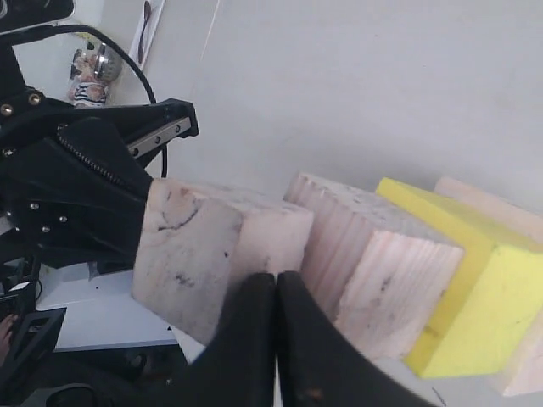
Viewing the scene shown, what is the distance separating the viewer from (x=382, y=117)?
39.0 cm

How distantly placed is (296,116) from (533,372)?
1.189 feet

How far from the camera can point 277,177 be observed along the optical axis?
1.657ft

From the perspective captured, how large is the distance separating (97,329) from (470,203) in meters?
1.359

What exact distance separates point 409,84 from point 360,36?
9.8cm

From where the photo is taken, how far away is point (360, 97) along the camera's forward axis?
1.375 ft

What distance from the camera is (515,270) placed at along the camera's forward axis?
159mm

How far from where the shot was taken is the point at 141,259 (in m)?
0.132

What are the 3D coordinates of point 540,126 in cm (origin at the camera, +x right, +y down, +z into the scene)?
(17.7, -4.0, 27.7)

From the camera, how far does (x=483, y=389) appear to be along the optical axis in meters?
0.271

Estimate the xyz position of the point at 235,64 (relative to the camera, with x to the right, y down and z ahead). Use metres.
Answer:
(-0.054, -0.195, 0.661)

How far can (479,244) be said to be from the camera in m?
0.151

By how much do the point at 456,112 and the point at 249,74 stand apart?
35.6 centimetres

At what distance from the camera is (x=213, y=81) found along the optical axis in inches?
28.21

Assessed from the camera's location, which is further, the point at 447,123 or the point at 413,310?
the point at 447,123

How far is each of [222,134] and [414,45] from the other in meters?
0.343

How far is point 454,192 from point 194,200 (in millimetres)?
164

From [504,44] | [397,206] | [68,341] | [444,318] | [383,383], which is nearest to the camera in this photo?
[383,383]

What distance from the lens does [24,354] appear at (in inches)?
49.75

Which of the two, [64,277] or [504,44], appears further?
[64,277]

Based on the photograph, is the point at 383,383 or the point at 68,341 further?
the point at 68,341

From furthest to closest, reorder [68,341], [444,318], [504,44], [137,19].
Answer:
[68,341] → [137,19] → [504,44] → [444,318]

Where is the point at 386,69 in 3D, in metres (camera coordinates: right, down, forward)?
(0.110, -0.111, 0.399)
